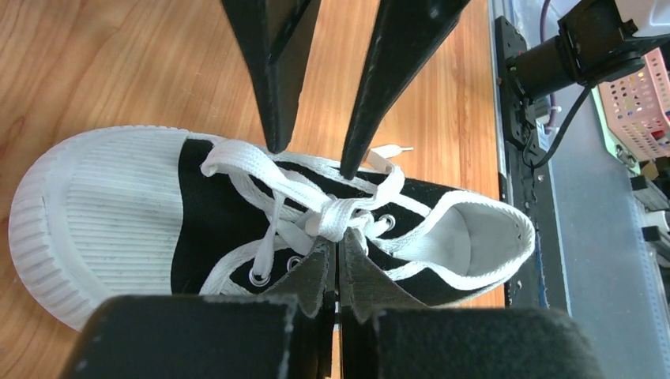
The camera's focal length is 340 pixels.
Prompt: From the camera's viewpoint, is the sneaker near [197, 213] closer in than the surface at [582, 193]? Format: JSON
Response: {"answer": true}

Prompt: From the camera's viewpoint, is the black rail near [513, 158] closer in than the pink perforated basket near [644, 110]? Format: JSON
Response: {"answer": true}

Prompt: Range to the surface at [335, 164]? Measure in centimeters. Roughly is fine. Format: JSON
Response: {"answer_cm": 16}

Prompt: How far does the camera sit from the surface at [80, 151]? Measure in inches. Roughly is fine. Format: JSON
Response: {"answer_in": 5}

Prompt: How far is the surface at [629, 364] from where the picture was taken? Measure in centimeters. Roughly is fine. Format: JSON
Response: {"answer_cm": 46}

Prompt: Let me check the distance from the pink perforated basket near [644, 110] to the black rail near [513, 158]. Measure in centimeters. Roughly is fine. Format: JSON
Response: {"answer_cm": 46}

